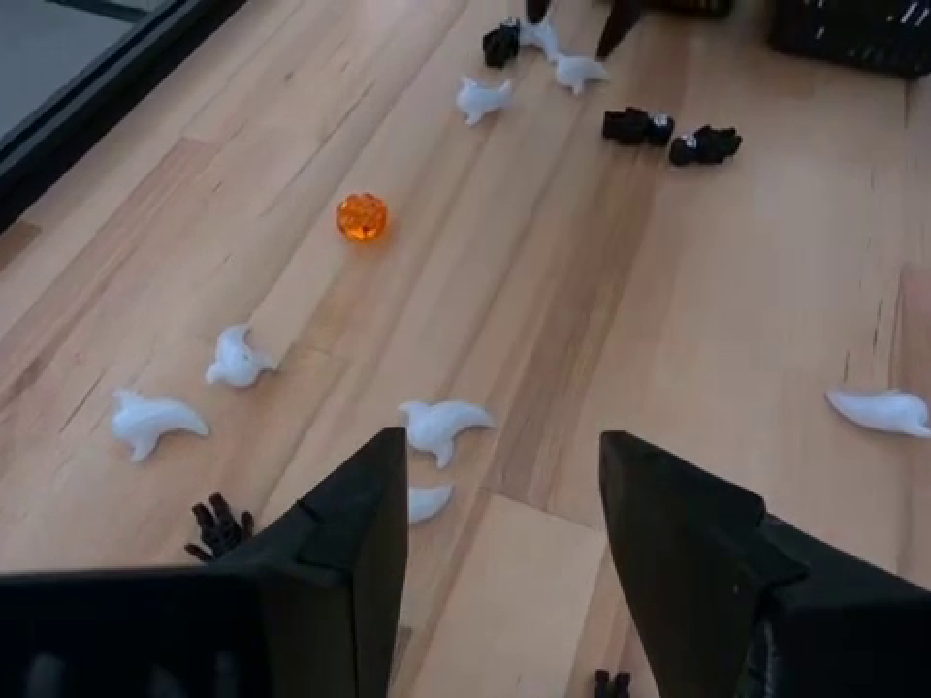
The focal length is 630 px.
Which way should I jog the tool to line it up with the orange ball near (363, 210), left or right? left
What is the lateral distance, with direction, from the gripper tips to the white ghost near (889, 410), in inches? 5.7 to the right
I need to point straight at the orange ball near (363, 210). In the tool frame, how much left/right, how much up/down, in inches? 2.3 to the left and 0.8 up
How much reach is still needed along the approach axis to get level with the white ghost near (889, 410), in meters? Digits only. 0.114
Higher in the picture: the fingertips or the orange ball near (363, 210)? the orange ball near (363, 210)
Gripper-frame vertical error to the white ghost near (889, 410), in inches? 1.7 down
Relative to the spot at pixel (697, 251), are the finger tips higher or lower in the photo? lower
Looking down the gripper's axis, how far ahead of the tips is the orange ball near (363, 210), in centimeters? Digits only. 18.7
